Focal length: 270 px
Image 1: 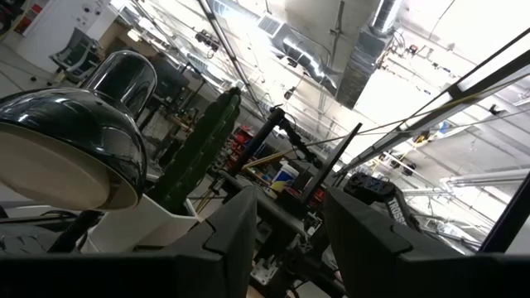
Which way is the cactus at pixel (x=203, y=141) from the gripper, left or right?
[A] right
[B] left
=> B
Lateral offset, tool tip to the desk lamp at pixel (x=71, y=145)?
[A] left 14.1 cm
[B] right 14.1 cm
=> A
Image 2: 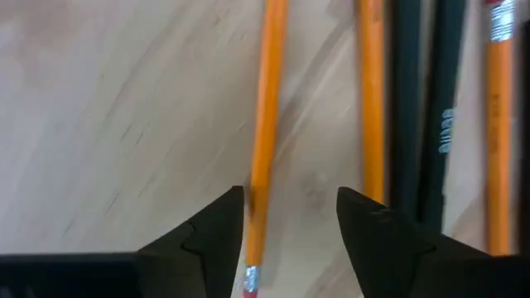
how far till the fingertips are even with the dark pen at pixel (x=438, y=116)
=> 0.9 cm
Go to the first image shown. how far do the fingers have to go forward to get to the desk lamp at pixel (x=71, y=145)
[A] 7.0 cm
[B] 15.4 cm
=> A
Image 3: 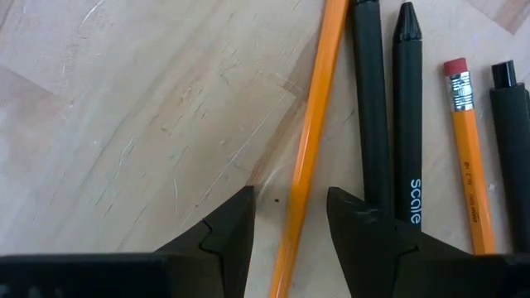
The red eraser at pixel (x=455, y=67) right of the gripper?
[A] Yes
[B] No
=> A
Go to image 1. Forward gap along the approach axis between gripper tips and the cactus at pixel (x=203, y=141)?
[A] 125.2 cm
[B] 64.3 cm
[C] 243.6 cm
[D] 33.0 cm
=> D
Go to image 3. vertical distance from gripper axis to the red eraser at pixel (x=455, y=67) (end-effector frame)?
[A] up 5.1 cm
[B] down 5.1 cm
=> A
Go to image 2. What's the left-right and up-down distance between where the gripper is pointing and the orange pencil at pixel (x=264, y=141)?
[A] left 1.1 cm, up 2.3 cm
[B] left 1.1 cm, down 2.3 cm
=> A
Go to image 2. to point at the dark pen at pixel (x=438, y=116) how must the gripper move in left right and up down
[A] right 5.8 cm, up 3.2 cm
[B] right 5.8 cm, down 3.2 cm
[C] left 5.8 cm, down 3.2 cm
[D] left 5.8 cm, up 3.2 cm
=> A
